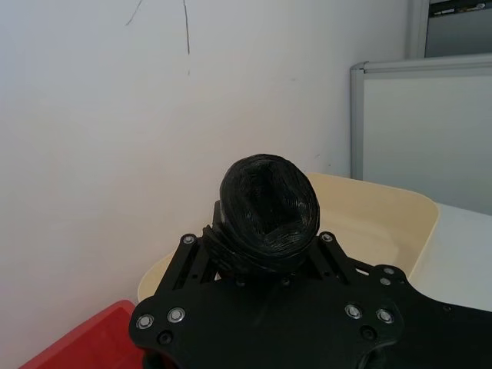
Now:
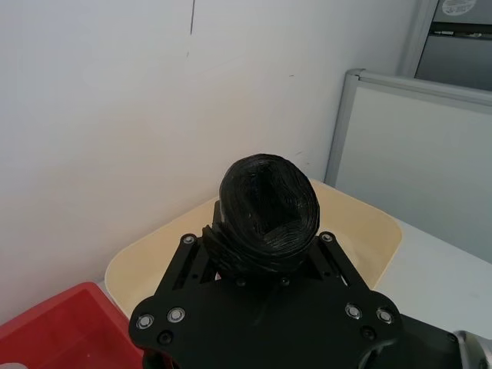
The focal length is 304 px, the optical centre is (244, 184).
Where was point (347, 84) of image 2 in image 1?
[354, 80]
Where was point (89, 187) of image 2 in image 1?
[114, 210]
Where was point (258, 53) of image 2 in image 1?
[256, 62]
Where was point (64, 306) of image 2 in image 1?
[102, 325]
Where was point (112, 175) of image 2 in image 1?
[134, 196]
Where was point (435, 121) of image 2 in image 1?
[452, 95]
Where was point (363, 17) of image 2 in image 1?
[355, 12]
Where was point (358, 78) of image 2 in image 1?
[363, 71]
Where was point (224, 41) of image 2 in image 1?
[220, 56]
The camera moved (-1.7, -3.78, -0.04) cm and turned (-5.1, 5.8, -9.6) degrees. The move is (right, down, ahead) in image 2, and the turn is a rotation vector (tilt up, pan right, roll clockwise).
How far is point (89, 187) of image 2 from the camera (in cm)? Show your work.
Same point in image 1: (114, 210)
Lens distortion: small
With the camera's turn undone = (114, 210) rotated by (5.1, -5.8, 9.6) degrees = (76, 158)
Disparity in y = 158 - 187 = -29 px
Pixels from centre = 158 - 184 = -26 px
Depth = (focal length * move down - pixels from centre * move ahead) / disparity = (304 * (-3.78) - (-26) * (-0.04)) / (-29) = (-1149.12 - 1.04) / (-29) = -1150.16 / (-29) = 39.7 cm
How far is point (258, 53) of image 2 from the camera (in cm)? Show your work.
Same point in image 1: (256, 62)
Lens distortion: small
With the camera's turn undone = (256, 62) rotated by (5.1, -5.8, 9.6) degrees = (248, 31)
Disparity in y = 31 - 53 = -22 px
Pixels from centre = 31 - 184 = -153 px
Depth = (focal length * move down - pixels from centre * move ahead) / disparity = (304 * (-3.78) - (-153) * (-0.04)) / (-22) = (-1149.12 - 6.12) / (-22) = -1155.24 / (-22) = 52.5 cm
